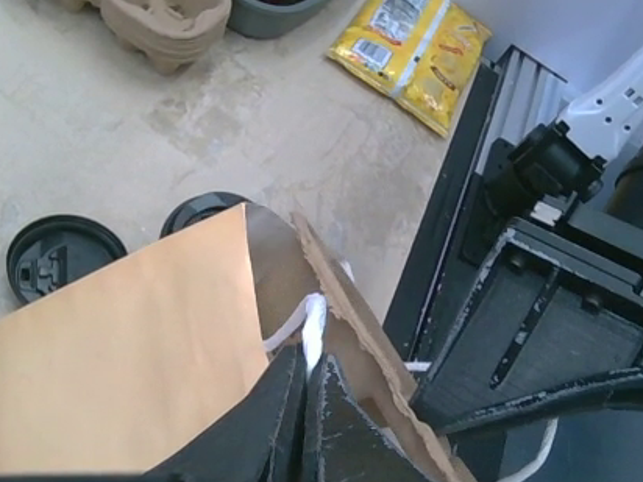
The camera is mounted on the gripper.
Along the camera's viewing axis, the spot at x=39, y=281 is 479 mm out.
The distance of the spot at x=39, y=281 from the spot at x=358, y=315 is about 348 mm.
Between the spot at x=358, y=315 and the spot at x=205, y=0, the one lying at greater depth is the spot at x=205, y=0.
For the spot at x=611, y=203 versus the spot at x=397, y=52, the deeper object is the spot at x=397, y=52.
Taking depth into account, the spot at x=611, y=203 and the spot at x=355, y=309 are 111 mm apart.
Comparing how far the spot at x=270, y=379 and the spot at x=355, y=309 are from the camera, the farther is the spot at x=355, y=309.
